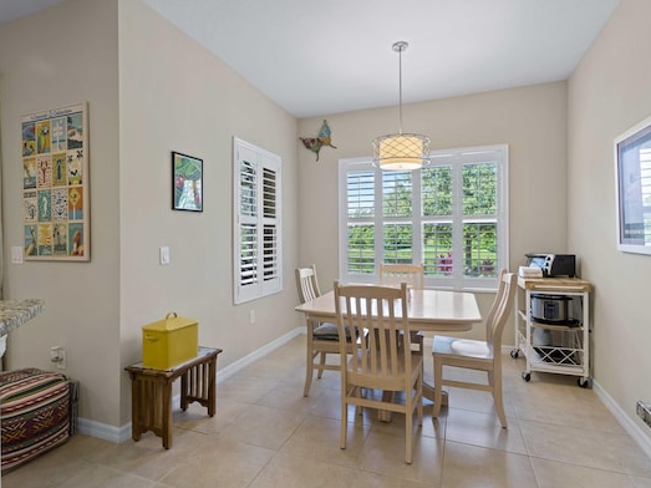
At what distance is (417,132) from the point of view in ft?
13.7

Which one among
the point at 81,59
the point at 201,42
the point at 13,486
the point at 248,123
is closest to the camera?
the point at 13,486

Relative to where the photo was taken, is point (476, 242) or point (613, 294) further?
point (476, 242)

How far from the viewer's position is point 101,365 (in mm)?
2266

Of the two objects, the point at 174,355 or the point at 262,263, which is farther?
the point at 262,263

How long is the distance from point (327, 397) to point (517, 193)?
2796 millimetres

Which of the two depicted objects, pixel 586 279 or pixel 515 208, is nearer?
pixel 586 279

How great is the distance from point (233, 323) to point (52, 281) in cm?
142

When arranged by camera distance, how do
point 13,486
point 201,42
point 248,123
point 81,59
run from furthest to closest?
point 248,123 > point 201,42 > point 81,59 > point 13,486

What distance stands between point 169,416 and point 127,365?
1.40 ft

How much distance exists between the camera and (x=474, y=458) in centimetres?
205

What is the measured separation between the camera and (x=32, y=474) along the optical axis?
1904 millimetres

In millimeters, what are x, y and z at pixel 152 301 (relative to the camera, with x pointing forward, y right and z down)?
(2449, -1168, 388)

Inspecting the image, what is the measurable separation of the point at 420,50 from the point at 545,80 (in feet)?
5.04

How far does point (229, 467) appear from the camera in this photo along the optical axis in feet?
6.49

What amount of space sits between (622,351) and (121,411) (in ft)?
10.7

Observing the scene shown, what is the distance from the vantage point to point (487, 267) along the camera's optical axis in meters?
3.96

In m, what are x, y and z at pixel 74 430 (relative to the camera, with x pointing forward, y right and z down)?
(2.29, -1.58, 1.17)

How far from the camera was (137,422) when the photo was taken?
2220mm

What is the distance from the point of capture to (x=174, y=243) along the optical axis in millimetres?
2645

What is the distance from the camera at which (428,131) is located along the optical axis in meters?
4.12

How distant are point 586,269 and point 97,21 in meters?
4.07

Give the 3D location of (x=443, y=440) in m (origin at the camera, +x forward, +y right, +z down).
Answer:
(2.23, 0.72, 1.20)
